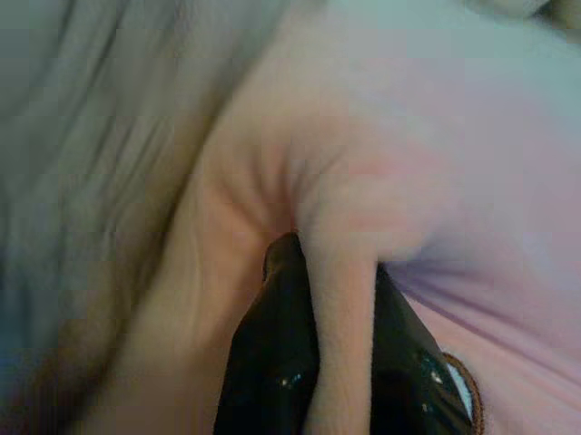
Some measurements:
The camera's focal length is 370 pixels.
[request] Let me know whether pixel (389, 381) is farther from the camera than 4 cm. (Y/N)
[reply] Y
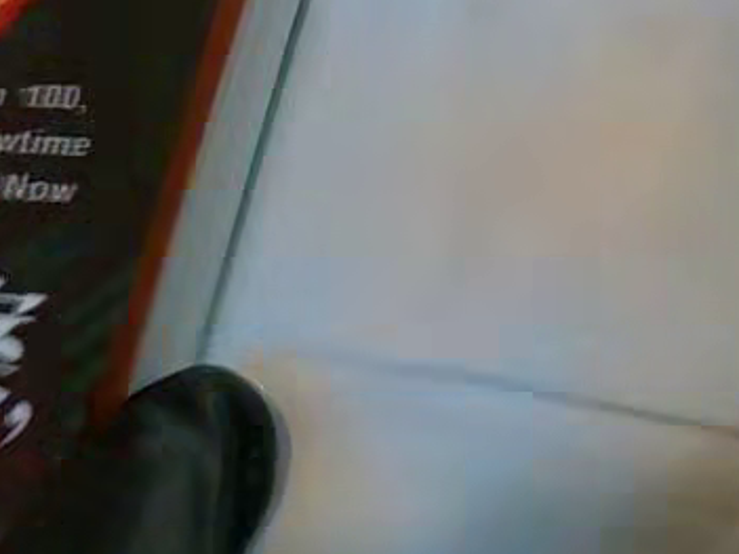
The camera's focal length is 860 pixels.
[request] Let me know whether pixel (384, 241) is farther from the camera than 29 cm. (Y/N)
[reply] N
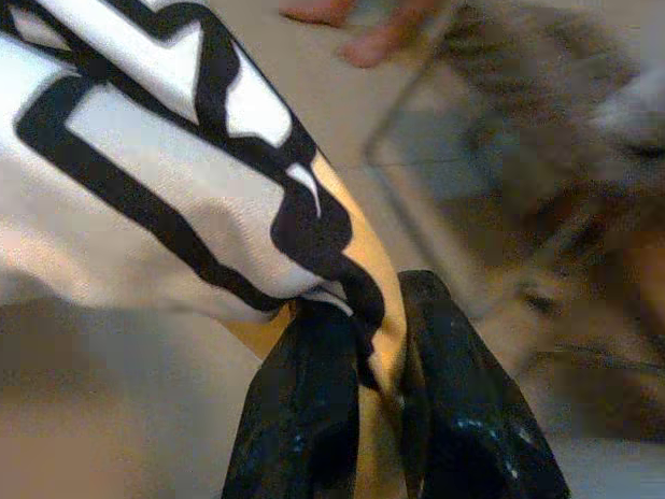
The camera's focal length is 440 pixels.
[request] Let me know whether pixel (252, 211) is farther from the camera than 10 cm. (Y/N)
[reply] N
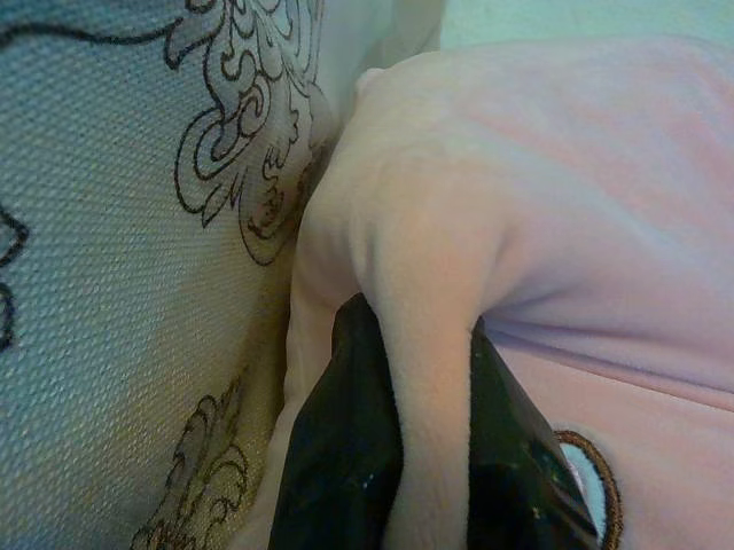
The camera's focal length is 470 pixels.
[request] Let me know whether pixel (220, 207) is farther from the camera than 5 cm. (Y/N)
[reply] Y
